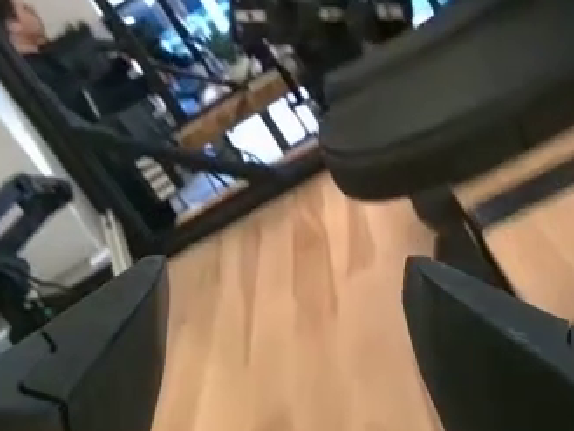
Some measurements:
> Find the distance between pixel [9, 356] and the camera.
6.6 centimetres
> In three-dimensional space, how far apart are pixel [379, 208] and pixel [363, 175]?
34.5 centimetres
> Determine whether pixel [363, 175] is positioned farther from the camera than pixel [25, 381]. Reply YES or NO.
YES
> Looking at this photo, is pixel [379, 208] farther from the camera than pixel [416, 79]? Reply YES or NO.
YES
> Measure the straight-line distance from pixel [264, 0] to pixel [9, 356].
55.9 centimetres
